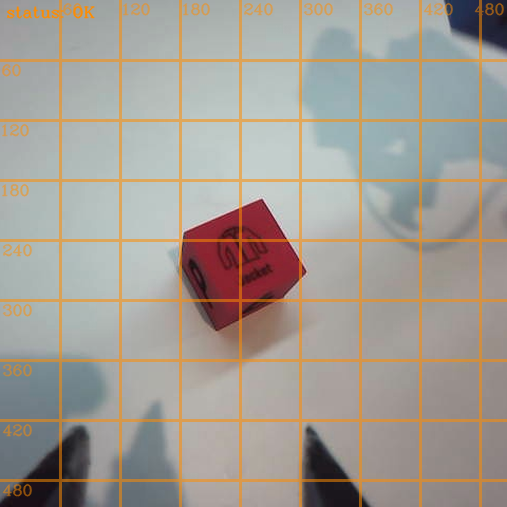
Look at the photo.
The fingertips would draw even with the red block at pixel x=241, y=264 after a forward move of 6.3 inches.
